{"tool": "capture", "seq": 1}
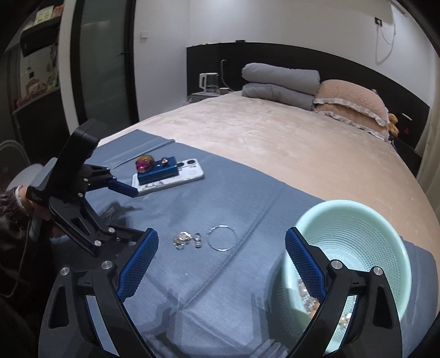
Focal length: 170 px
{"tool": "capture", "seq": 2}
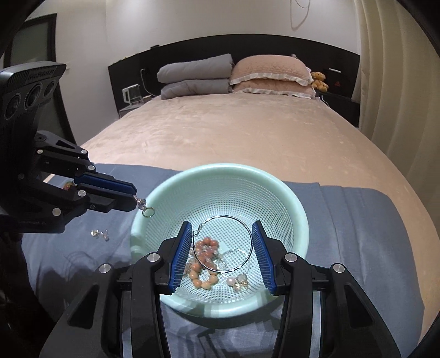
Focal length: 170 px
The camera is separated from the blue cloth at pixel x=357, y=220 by 8.9 inches.
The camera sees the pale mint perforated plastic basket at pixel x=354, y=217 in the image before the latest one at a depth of 7.4 inches.
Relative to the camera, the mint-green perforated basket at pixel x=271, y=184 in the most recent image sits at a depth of 8.6 inches.
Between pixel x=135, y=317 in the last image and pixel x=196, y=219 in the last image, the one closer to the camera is pixel x=135, y=317 in the last image.
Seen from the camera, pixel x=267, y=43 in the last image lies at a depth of 44.7 inches.
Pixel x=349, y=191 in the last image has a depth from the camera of 11.1 inches.
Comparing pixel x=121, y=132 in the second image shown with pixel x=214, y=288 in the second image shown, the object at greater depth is pixel x=121, y=132 in the second image shown.
